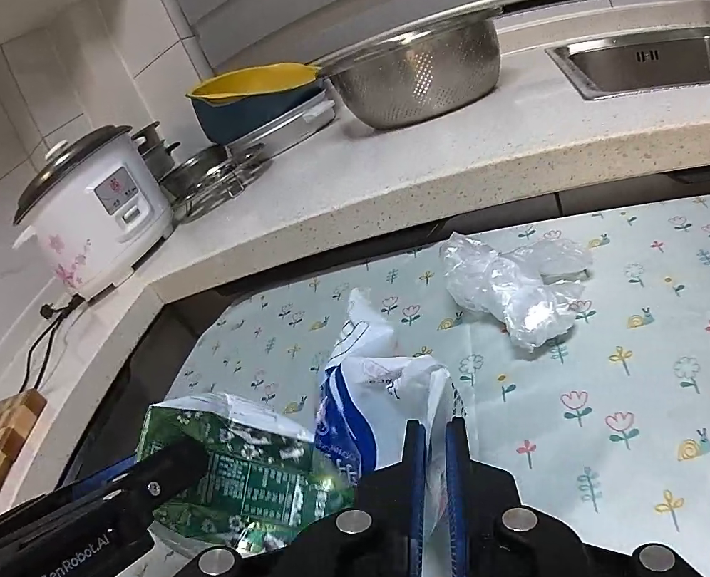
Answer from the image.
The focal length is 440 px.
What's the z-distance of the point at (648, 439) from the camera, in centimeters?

17.2 cm.

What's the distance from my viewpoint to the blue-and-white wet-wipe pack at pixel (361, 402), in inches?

5.5 in.

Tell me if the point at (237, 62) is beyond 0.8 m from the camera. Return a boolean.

True

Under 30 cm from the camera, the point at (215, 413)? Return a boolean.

True

